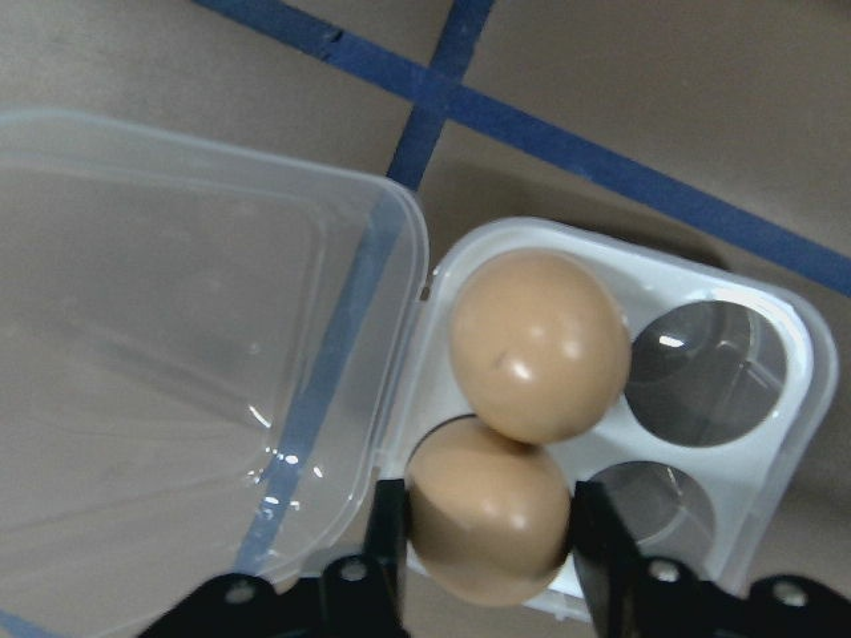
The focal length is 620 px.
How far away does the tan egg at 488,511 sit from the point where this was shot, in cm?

13.6 centimetres.

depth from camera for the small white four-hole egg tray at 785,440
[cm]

15.9 centimetres.

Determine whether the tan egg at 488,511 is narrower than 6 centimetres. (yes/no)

Yes.

